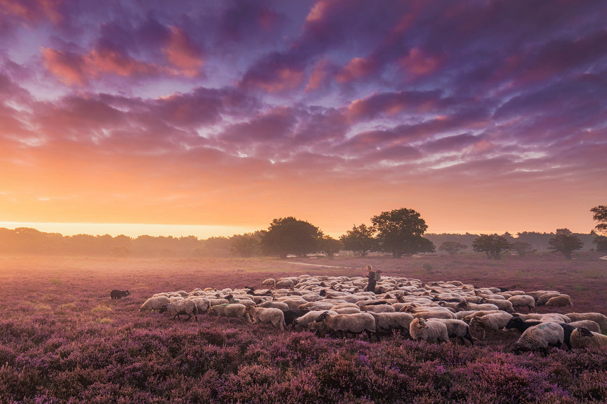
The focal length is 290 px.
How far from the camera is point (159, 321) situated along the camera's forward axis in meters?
12.3

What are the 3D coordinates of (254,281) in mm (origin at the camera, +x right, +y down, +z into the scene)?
(-5021, 7534, 27919)

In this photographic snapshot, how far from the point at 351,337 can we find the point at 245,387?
573 cm

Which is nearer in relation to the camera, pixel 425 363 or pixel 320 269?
pixel 425 363

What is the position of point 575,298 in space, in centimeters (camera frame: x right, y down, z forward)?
(1553, 561, 2001)

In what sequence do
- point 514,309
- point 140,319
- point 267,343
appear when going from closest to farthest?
1. point 267,343
2. point 140,319
3. point 514,309

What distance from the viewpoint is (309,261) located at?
213 feet

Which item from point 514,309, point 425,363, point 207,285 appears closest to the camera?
point 425,363

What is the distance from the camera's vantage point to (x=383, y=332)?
12.0m

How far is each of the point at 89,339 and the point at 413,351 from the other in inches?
391

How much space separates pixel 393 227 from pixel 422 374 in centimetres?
6715

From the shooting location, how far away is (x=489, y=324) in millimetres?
11890

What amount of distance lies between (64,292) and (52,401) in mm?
17785

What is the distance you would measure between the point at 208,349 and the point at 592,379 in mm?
9103

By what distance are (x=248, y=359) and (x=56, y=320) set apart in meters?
9.40

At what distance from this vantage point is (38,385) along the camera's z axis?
630cm

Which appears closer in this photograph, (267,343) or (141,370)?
(141,370)

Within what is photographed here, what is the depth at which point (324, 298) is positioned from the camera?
1697 cm

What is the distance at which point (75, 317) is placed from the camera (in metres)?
12.1

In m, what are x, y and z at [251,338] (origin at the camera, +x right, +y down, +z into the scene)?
(-1.91, 4.62, 10.11)

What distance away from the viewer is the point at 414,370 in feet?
25.8

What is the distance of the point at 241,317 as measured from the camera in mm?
13709

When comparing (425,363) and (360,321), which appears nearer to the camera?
(425,363)
